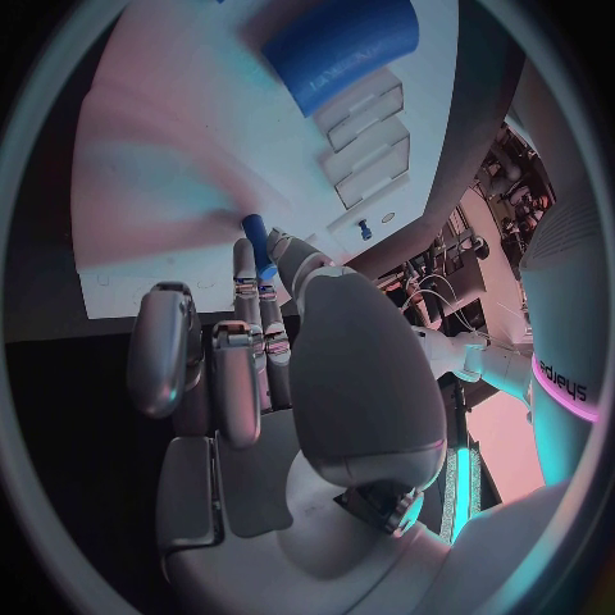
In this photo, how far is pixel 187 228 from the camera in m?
0.113

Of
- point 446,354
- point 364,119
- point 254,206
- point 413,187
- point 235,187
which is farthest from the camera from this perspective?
point 446,354

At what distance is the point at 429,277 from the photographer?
0.693 metres

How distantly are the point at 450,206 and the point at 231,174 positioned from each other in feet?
1.489

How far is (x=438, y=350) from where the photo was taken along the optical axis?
34.0 centimetres

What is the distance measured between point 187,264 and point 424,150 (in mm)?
262

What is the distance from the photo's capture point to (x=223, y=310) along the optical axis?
29.6 centimetres

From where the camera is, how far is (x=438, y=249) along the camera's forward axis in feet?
3.571

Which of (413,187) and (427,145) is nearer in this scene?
(427,145)

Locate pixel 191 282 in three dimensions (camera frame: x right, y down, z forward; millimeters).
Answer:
(-129, -23, 176)

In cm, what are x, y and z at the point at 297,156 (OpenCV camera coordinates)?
(-0.3, -8.5, 10.4)

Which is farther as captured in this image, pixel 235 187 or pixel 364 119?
pixel 235 187

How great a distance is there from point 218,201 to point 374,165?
0.396ft

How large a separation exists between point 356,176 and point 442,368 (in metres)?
0.433

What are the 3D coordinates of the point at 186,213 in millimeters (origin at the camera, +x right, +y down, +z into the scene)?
(-84, -54, 101)

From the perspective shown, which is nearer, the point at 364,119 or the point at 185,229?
the point at 364,119

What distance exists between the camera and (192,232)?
0.392 ft

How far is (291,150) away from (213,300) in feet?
0.681

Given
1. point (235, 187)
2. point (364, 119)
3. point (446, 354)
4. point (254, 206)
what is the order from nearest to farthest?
1. point (364, 119)
2. point (235, 187)
3. point (254, 206)
4. point (446, 354)

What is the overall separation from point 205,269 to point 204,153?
0.114m

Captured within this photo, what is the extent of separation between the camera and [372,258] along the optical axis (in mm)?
408

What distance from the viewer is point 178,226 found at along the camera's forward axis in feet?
0.347

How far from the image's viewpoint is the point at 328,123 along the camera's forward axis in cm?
8.3
